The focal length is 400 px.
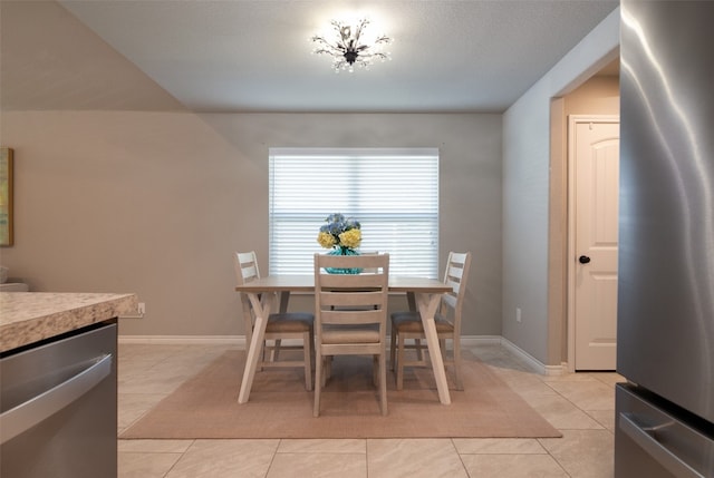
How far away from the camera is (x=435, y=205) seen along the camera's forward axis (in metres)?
4.28

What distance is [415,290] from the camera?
2.55m

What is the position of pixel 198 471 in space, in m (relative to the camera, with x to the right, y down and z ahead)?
(-0.73, 1.07, 1.83)

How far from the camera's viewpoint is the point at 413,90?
361 cm

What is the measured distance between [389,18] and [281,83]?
4.33ft

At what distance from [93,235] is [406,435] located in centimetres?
381

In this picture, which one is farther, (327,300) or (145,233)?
(145,233)

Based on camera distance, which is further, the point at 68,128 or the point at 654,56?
the point at 68,128

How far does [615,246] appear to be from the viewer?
3.33m

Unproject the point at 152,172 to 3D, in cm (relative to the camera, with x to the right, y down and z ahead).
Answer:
(-215, -70, 420)

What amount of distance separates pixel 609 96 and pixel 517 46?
3.74ft

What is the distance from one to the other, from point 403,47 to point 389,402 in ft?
7.93

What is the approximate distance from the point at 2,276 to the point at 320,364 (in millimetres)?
3713

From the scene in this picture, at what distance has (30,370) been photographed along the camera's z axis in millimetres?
604

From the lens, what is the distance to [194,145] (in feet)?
13.8

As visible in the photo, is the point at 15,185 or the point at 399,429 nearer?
the point at 399,429

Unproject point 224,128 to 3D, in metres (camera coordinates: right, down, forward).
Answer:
(-1.40, -1.17, 4.22)

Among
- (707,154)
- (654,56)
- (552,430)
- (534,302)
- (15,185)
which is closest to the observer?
(707,154)

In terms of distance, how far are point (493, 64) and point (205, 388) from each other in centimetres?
324

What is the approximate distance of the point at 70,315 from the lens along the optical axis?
71 cm

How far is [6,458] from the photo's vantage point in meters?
0.56

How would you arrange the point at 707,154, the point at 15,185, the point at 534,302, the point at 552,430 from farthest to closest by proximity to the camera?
the point at 15,185, the point at 534,302, the point at 552,430, the point at 707,154

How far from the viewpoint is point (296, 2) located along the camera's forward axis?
2279mm
